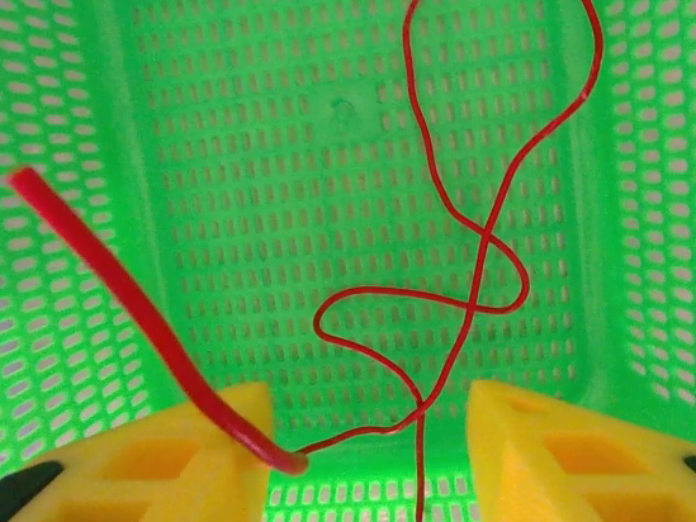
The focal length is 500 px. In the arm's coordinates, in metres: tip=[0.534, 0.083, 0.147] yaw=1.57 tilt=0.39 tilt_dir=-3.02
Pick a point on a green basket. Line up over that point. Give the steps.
Green basket: pixel (195, 69)
Going straight down, the gripper lands at: (382, 281)
Error right in the picture ≈ -0.077 m
Error up in the picture ≈ 0.092 m
Picture right, in the arm's axes = (cos(yaw), sin(yaw)) = (cos(1.57), sin(1.57)) = (0.001, 1.000)
Picture up, in the arm's axes = (-sin(yaw), cos(yaw)) = (-1.000, 0.001)
Move = error right × picture right + error up × picture up = -0.077 × (0.001, 1.000) + 0.092 × (-1.000, 0.001) = (-0.092, -0.077) m
New position = tip + move = (0.534, 0.083) + (-0.092, -0.077) = (0.442, 0.006) m
Distance to move = √((-0.092)² + (-0.077)²) = 0.120 m
Lined up already (within 0.02 m)? 0.120 ≥ 0.02, so no
